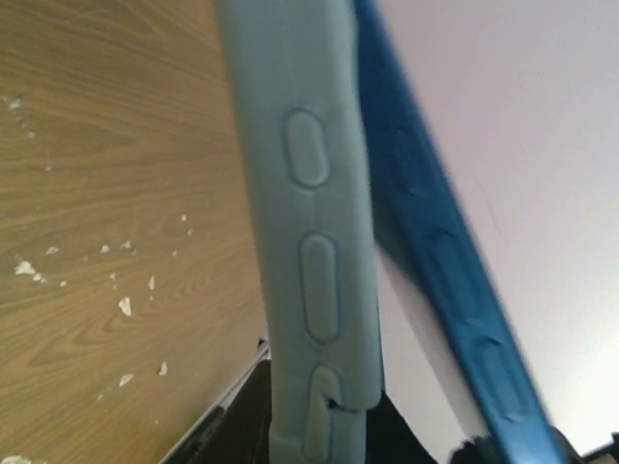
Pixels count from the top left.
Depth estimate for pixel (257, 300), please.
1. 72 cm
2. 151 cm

1.

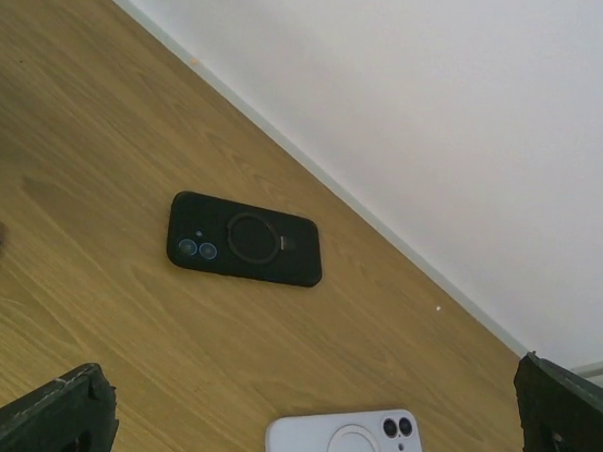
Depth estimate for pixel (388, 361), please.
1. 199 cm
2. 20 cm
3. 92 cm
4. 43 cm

4.

